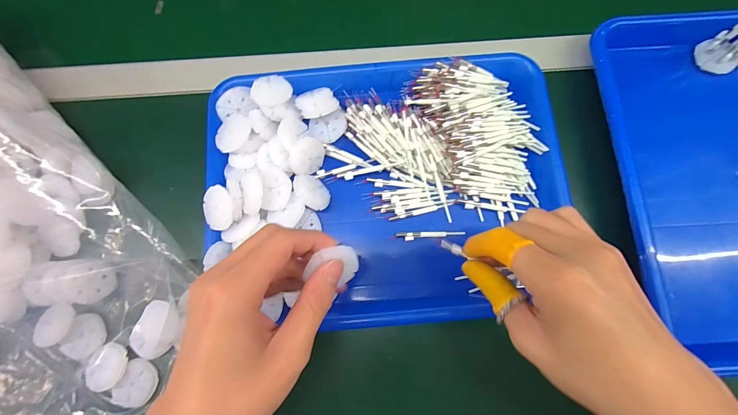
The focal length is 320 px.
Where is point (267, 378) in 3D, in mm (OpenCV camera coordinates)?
(-56, 94, 175)

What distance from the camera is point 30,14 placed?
42.9cm

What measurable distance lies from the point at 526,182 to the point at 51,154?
0.447 meters

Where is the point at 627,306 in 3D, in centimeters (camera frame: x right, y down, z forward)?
(13.4, 5.1, 16.5)

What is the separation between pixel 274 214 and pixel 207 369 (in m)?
0.148

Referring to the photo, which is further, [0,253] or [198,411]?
[0,253]

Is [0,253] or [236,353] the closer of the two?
[236,353]

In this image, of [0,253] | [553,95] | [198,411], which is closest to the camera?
[198,411]

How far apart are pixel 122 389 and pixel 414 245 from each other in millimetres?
289

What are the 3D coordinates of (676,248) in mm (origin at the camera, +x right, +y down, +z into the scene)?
(287, 38, 298)

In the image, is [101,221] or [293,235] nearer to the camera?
[293,235]

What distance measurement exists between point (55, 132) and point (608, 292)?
0.455 meters

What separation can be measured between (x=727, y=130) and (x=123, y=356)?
0.617m

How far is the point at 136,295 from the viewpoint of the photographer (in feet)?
0.981

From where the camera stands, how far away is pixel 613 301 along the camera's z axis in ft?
0.529

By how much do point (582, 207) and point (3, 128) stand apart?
535 millimetres

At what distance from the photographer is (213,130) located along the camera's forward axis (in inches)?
12.16

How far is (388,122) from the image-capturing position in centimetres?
31.4

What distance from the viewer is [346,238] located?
0.309 m

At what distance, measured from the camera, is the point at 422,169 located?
1.006ft

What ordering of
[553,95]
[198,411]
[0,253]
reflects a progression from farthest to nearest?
[553,95], [0,253], [198,411]

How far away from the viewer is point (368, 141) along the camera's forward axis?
315mm

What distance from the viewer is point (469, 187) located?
30.4 cm
